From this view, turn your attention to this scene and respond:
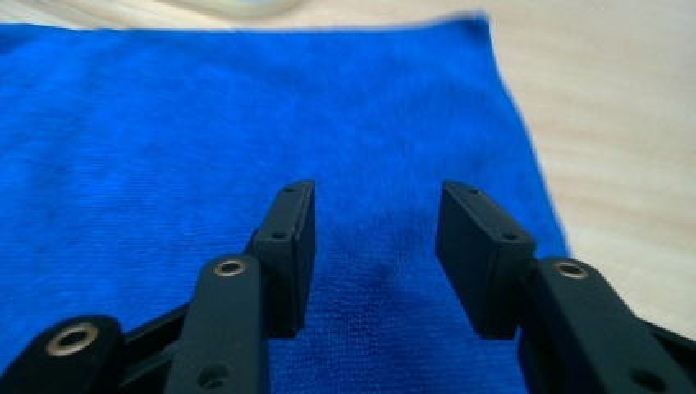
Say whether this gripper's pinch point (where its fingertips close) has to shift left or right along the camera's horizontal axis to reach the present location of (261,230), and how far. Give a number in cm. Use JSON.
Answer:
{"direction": "left", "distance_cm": 2.8}

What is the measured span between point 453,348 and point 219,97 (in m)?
0.161

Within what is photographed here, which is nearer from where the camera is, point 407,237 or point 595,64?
point 407,237

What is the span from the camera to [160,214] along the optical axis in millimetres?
150

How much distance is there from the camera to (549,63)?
0.705ft

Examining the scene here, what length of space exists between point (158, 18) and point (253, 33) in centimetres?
7.0

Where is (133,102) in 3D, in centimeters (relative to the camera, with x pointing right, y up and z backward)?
(-11.0, 4.8, -18.3)

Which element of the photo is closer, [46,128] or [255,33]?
[46,128]

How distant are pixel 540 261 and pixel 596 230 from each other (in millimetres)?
107

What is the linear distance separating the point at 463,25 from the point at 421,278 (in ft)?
0.562

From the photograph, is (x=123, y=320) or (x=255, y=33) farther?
(x=255, y=33)

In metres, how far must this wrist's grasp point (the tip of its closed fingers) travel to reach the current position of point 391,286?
0.038

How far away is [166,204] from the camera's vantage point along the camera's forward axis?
152 mm

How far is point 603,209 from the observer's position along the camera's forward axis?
0.520 feet

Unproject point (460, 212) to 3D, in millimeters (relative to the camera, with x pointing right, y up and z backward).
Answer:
(29, -4, -90)

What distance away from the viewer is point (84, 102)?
0.182 m

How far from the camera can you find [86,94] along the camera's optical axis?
0.186 m

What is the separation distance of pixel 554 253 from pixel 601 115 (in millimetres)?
99

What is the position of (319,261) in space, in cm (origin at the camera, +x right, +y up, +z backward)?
(-1.1, -2.6, -14.1)

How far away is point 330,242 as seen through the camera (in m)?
0.145

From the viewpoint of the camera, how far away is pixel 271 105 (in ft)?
0.602

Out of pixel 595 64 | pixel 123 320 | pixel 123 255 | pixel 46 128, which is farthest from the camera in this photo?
pixel 595 64

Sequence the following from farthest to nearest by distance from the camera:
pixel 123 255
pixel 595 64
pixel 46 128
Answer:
1. pixel 595 64
2. pixel 46 128
3. pixel 123 255

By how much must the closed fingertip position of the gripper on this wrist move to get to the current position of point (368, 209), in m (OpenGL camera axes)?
(0.000, 0.001, -0.041)

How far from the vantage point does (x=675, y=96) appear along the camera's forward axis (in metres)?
0.201

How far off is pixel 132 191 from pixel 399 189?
0.382 ft

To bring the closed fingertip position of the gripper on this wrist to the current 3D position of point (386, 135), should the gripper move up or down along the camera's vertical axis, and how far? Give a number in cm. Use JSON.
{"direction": "up", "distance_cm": 3.7}
